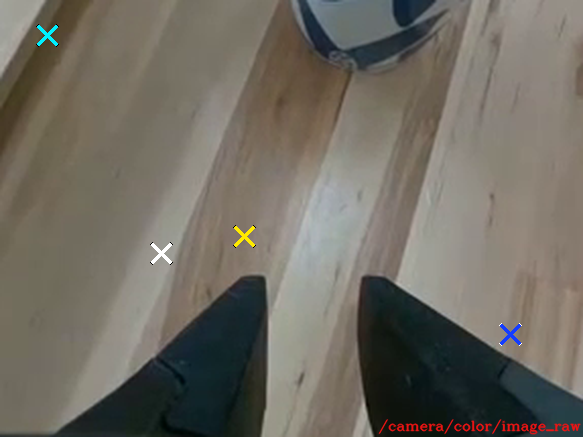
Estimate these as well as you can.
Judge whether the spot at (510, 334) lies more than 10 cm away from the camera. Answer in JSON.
{"value": true}

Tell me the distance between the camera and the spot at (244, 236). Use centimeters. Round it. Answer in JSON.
{"value_cm": 27}

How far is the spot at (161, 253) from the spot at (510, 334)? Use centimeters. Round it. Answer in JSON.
{"value_cm": 14}

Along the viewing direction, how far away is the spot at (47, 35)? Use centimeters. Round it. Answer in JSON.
{"value_cm": 29}

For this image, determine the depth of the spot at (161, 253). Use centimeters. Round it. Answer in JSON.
{"value_cm": 26}

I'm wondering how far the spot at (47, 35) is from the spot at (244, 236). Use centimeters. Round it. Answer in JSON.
{"value_cm": 13}

